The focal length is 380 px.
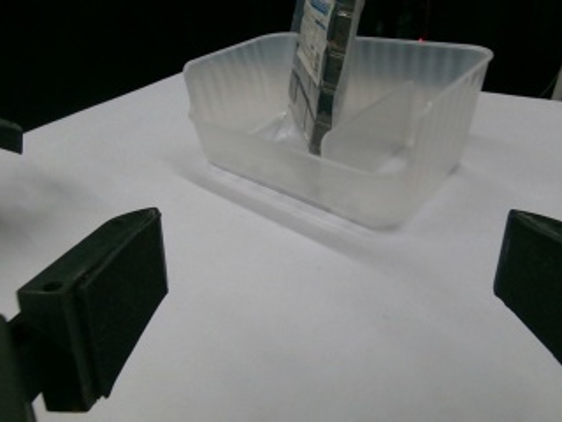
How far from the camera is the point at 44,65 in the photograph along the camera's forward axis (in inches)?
42.10

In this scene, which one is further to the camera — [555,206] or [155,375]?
[555,206]

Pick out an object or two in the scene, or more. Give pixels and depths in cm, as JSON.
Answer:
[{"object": "bag", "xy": [324, 53], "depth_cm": 26.9}, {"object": "tray", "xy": [441, 113], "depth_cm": 23.7}]

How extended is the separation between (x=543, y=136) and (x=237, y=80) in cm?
30.2

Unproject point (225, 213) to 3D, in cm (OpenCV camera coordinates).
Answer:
(-4.4, 0.2, 31.1)

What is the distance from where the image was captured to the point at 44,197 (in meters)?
0.370

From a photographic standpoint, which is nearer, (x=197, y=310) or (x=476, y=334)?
(x=476, y=334)

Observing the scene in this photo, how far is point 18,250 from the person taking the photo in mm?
308

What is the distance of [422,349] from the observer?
19.4 centimetres

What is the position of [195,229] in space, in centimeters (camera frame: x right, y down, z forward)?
(-6.6, 1.4, 30.0)

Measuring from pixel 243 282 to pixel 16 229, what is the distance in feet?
0.720

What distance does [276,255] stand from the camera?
0.866 feet

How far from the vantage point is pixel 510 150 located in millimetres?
334

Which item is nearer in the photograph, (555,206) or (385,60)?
(555,206)

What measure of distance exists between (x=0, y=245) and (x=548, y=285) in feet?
1.219

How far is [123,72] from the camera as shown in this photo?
1256 mm

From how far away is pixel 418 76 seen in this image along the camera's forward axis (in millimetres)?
332

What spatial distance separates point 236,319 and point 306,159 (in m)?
0.119
